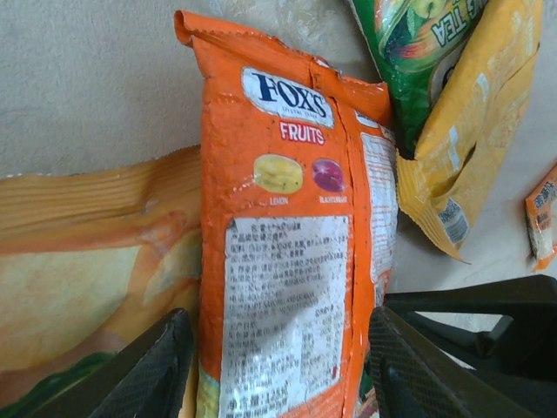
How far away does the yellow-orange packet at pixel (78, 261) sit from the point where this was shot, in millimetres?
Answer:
85 millimetres
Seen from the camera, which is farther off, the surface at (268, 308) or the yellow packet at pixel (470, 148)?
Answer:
The yellow packet at pixel (470, 148)
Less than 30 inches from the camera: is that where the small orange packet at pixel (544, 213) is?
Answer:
Yes
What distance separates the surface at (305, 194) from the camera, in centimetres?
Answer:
10.4 centimetres
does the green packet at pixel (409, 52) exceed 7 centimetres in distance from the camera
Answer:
Yes
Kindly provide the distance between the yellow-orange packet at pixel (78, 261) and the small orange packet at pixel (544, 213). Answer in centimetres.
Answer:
35.9 centimetres
